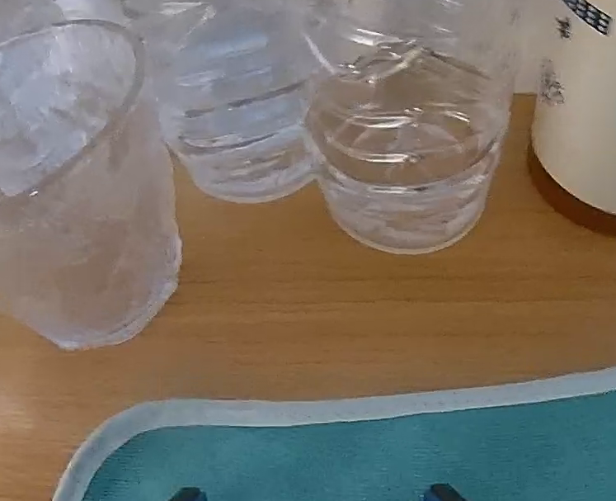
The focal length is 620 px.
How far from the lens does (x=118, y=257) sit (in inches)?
7.08

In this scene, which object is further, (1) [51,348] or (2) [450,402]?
(1) [51,348]

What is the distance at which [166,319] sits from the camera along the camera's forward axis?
8.32 inches

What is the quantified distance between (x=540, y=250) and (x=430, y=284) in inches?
1.74

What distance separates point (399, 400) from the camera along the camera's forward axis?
17.8cm

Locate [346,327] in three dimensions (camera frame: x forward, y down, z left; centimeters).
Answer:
(20.2, 2.5, -1.3)

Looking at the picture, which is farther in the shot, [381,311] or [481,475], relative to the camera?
[381,311]

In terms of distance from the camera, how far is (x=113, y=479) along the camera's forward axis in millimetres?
170

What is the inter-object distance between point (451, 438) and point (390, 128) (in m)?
0.094

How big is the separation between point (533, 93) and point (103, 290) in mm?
200

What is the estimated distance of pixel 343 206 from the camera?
8.47 inches

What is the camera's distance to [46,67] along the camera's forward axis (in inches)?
6.77

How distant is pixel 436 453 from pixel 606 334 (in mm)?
77

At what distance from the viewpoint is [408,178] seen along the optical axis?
0.655 feet

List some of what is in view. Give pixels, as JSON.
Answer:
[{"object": "clear glass", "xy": [42, 196]}]

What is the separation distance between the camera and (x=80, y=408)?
0.193 metres

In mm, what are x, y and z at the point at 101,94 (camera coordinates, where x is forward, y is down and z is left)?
(172, -48, 61)

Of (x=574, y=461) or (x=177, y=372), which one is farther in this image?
(x=177, y=372)
